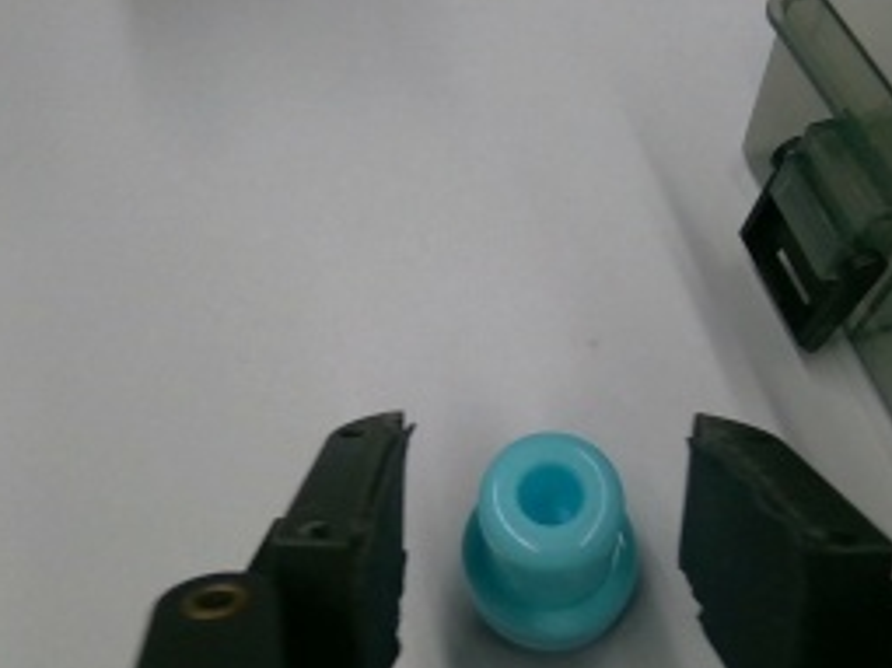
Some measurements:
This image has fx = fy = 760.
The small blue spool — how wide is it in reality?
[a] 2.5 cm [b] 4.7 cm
a
